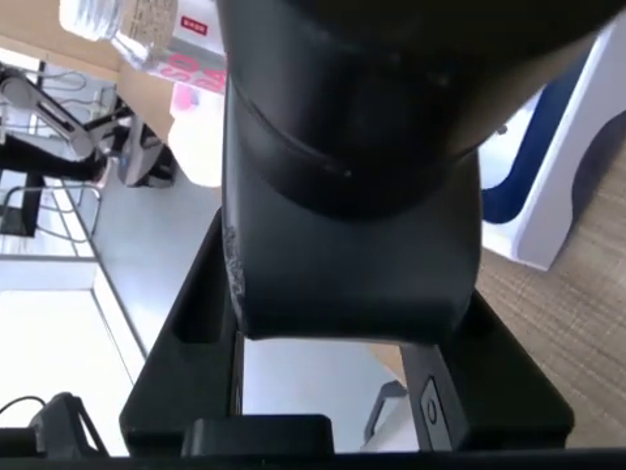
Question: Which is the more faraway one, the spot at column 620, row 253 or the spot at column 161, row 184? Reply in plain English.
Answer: The spot at column 161, row 184 is more distant.

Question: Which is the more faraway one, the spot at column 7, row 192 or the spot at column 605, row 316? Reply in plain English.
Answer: The spot at column 7, row 192 is more distant.

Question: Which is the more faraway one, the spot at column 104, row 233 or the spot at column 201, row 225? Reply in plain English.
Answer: The spot at column 104, row 233 is more distant.

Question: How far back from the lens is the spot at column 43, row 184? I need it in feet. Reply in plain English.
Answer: The depth is 9.0 ft.

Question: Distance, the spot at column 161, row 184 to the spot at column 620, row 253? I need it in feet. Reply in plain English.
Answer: They're about 7.2 ft apart.

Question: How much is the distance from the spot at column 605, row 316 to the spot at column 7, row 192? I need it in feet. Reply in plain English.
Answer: roughly 10.9 ft

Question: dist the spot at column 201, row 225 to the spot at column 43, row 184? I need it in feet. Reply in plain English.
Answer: It comes to 5.2 ft.

